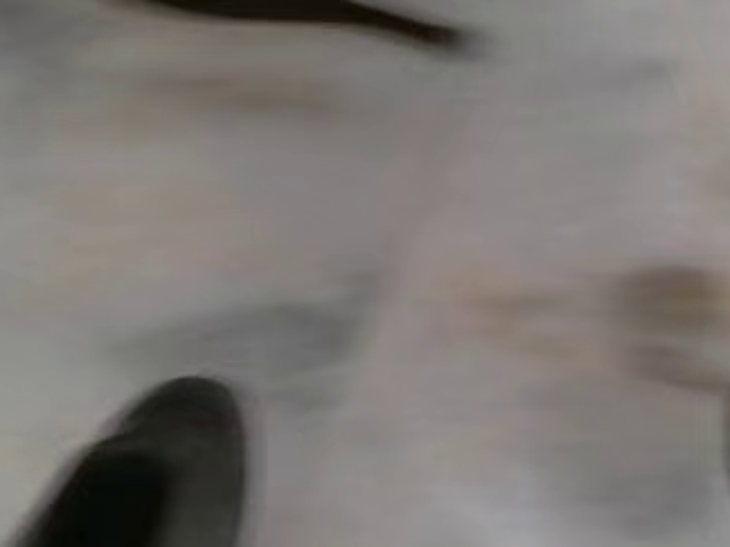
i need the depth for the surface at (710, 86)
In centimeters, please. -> About 74.4 cm
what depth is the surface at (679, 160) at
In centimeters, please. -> About 72.9 cm
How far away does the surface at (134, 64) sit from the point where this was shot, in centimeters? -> About 79.7 cm
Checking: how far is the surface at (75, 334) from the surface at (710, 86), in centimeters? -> About 54.9 cm
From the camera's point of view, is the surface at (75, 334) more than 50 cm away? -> Yes
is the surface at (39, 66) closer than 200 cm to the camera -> Yes
